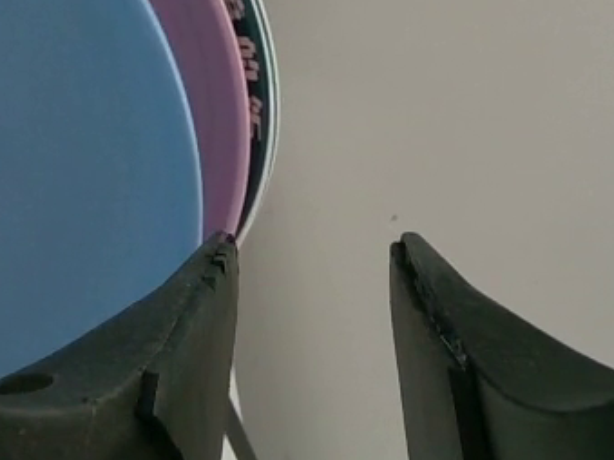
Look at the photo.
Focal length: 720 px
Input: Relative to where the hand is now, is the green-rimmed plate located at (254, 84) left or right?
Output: Left.
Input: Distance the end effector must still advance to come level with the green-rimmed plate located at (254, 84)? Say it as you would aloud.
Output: Seven centimetres.
